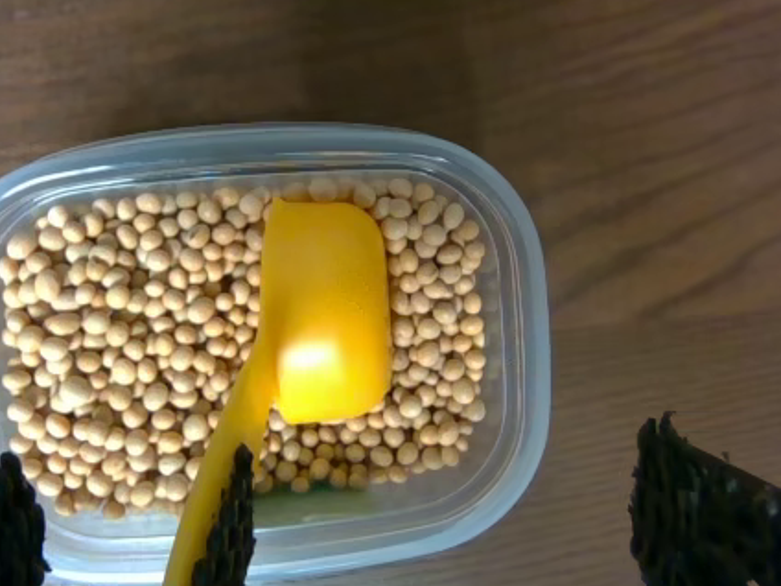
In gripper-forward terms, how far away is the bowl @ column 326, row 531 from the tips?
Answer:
53 mm
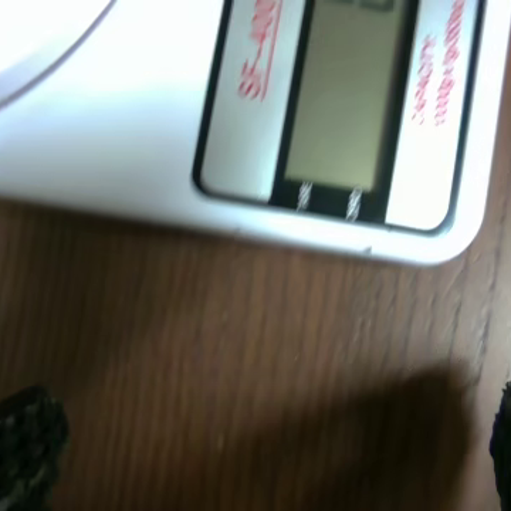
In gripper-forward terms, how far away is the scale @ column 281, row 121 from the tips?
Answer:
31 mm
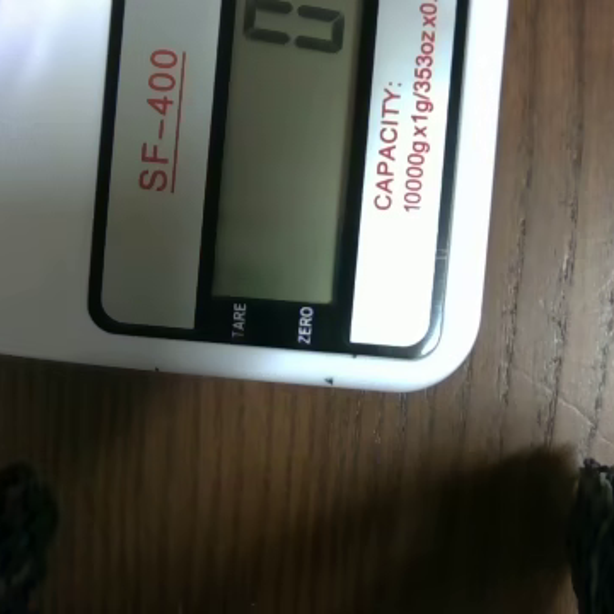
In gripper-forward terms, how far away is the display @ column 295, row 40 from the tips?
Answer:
27 mm
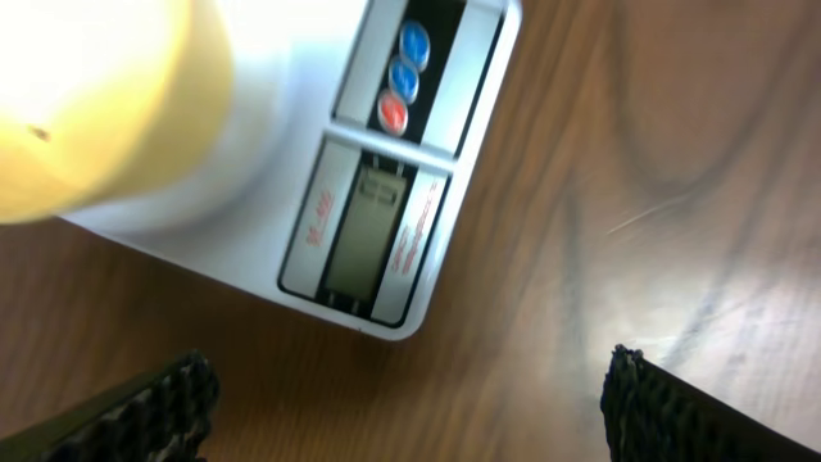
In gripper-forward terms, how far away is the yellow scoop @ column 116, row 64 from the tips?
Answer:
110 mm
